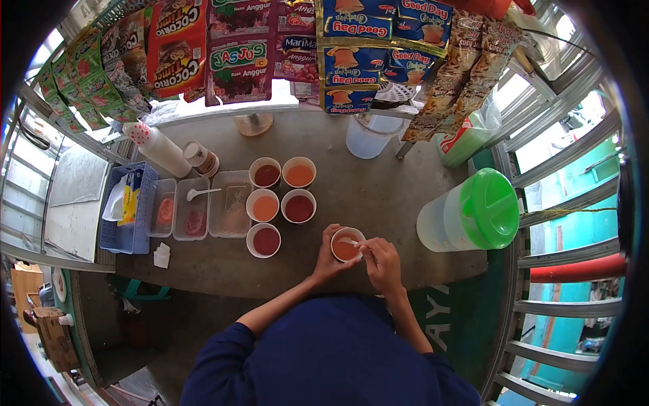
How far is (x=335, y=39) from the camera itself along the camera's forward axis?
0.175m

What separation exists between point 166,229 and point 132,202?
0.484 feet

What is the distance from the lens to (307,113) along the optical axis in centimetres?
58.6

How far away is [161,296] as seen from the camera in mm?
1067

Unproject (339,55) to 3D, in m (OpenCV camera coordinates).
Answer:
(0.028, -0.183, 0.198)

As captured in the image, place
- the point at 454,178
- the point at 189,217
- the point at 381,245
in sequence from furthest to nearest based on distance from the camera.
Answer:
1. the point at 454,178
2. the point at 189,217
3. the point at 381,245

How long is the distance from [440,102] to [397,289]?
1.121 feet

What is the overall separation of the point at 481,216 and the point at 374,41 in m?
0.315

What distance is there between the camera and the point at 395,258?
1.157 feet

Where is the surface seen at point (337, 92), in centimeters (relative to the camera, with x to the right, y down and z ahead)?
(3.2, -17.1, 27.1)

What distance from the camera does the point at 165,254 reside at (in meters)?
0.477

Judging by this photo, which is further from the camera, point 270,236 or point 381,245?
point 270,236

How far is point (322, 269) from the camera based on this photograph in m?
0.433

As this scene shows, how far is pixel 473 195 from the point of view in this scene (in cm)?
28.8

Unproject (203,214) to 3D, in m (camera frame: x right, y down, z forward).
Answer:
(-0.311, 0.014, 0.514)

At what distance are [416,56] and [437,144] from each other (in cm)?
47.7

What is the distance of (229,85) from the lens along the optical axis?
17.8 cm

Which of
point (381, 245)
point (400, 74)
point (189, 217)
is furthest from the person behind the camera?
point (189, 217)

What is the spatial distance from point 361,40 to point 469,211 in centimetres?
31.6

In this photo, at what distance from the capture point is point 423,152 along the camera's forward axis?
58.6 cm

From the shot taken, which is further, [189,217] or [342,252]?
[189,217]

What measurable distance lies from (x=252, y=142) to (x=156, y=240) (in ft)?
1.407

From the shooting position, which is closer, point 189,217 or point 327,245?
point 327,245
